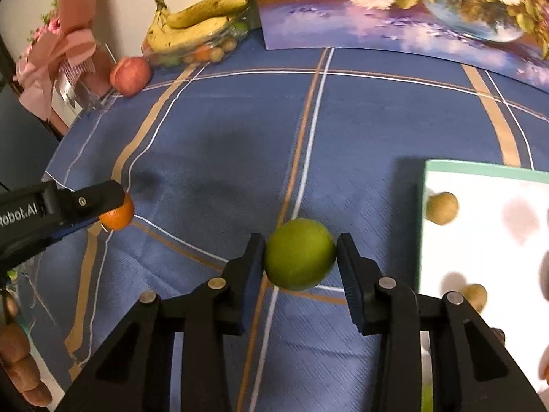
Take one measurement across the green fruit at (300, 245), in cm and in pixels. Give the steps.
True size ~ 3.7 cm
Endpoints: (300, 217), (300, 291)
Size in pixels = 291 - 217 = 74 px
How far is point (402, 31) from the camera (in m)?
0.241
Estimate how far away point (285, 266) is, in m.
0.101
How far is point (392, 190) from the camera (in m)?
0.171
